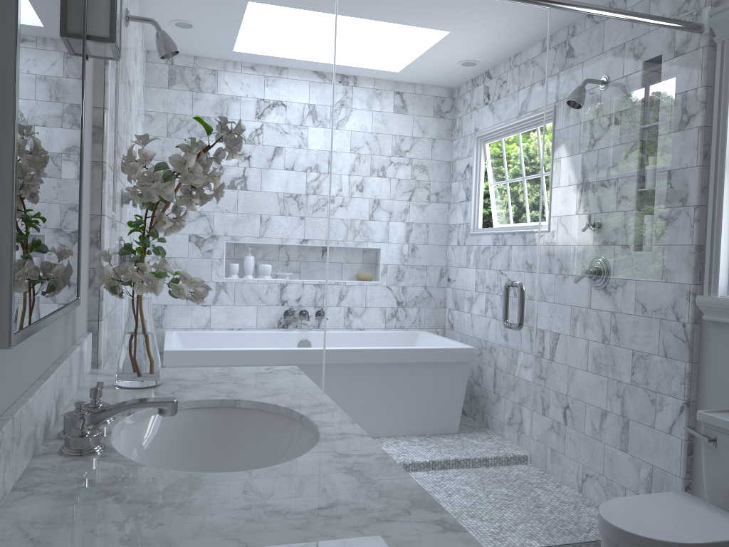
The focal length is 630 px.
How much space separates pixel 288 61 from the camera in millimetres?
6936

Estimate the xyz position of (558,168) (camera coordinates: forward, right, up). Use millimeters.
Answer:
(5993, 1841, 997)

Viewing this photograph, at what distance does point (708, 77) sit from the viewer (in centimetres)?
257

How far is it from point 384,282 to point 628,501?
4.30 m

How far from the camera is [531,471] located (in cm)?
506

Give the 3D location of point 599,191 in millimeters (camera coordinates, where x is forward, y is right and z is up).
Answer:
(5705, 2126, 737)

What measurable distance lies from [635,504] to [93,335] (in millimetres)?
1814

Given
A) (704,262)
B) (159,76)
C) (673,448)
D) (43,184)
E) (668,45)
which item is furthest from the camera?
(159,76)

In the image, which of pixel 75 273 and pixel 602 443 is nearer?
pixel 75 273

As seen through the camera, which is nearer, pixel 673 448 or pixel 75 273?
pixel 75 273

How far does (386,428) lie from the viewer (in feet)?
16.9

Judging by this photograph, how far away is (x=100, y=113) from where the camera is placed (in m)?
1.91

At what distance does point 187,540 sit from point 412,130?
655 cm

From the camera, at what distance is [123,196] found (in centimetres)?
502

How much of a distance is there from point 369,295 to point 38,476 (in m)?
5.24

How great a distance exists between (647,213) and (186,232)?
434 centimetres

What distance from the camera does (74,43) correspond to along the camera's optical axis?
136cm

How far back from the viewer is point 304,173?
660 centimetres

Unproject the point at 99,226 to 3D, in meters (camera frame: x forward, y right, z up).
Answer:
(1.93, -0.81, 0.14)

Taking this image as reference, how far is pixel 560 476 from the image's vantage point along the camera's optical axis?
16.5 ft

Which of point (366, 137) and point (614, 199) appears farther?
point (366, 137)

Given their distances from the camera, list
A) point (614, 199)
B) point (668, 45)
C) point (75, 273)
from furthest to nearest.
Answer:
point (668, 45) > point (614, 199) > point (75, 273)

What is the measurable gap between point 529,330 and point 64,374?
4598 mm
